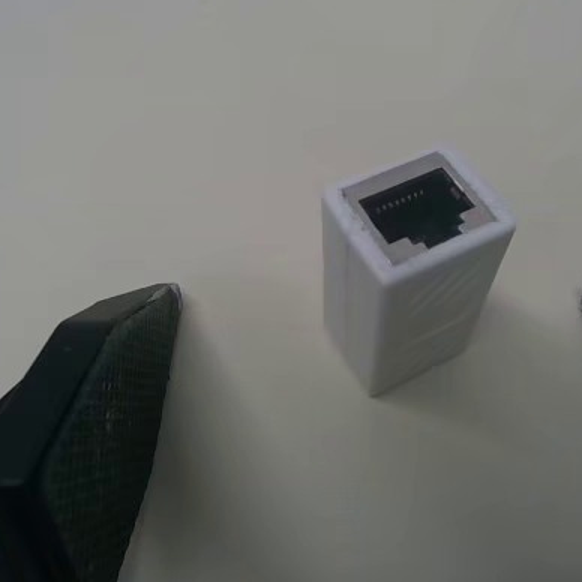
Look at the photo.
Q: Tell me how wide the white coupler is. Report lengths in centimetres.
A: About 3.1cm, judging by the image.
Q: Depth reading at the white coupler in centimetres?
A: 7.2cm, roughly.
